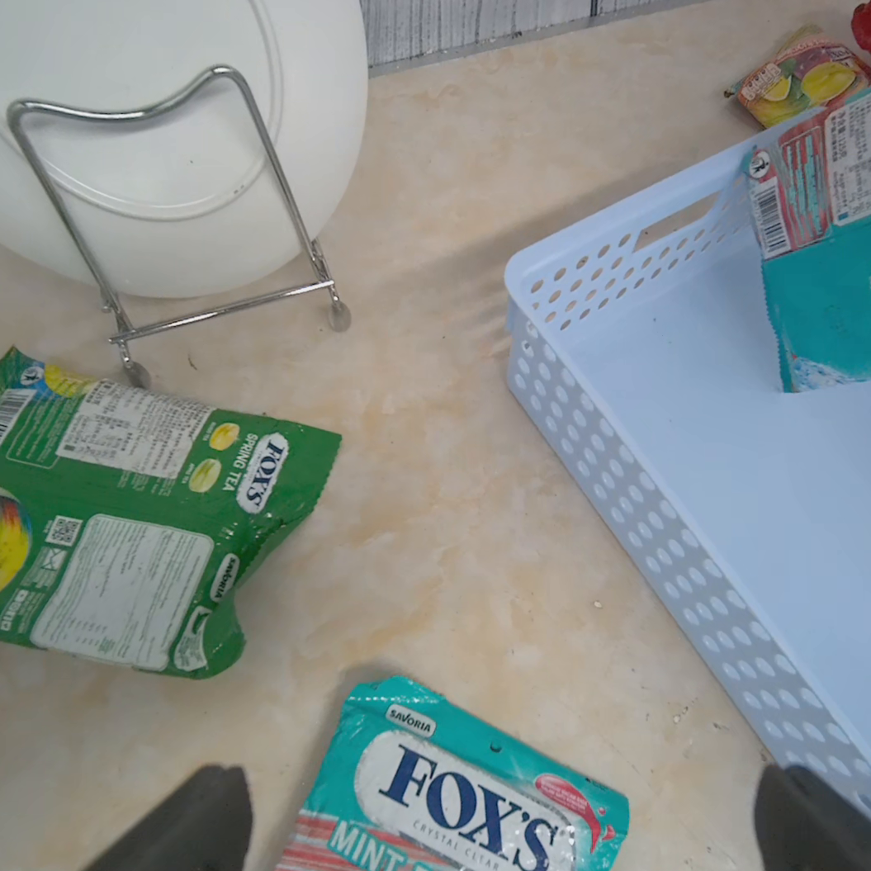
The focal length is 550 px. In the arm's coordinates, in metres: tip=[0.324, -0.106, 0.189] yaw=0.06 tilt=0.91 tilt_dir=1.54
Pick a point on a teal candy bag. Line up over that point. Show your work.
Teal candy bag: pixel (453, 835)
Spot straight below the gripper: (445, 758)
Error right in the image: about 0.004 m
Error up in the image: about -0.026 m
Image right, in the arm's axes = (cos(yaw), sin(yaw)) = (cos(0.06), sin(0.06)) = (0.998, 0.060)
Image up, in the arm's axes = (-sin(yaw), cos(yaw)) = (-0.060, 0.998)
Move = error right * image right + error up * image up = 0.004 * (0.998, 0.060) + (-0.026) * (-0.060, 0.998) = (0.006, -0.026) m
New position = tip + move = (0.324, -0.106) + (0.006, -0.026) = (0.330, -0.132) m
Length of the move = sqrt(0.006^2 + (-0.026)^2) = 0.027 m
Already lined up (within 0.02 m)? 0.027 >= 0.02, so no
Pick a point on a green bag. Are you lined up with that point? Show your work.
Green bag: pixel (96, 501)
Spot straight below the gripper: (445, 758)
Error right in the image: about -0.166 m
Error up in the image: about 0.102 m
Image right, in the arm's axes = (cos(yaw), sin(yaw)) = (cos(0.06), sin(0.06)) = (0.998, 0.060)
Image up, in the arm's axes = (-sin(yaw), cos(yaw)) = (-0.060, 0.998)
Move = error right * image right + error up * image up = -0.166 * (0.998, 0.060) + 0.102 * (-0.060, 0.998) = (-0.172, 0.092) m
New position = tip + move = (0.324, -0.106) + (-0.172, 0.092) = (0.152, -0.014) m
Length of the move = sqrt((-0.172)^2 + 0.092^2) = 0.195 m
Lined up (within 0.02 m)? 0.195 >= 0.02, so no
